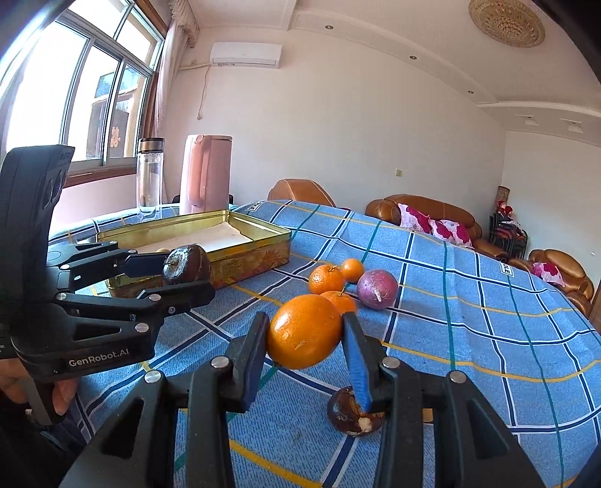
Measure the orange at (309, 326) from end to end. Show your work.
Real size ≈ 4.0 cm
Edges: (274, 361), (332, 304)
Size in the image = √((332 - 274)² + (361 - 304)²) = 81 px
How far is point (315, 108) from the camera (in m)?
2.236
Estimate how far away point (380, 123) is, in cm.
240.8
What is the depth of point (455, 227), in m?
2.466
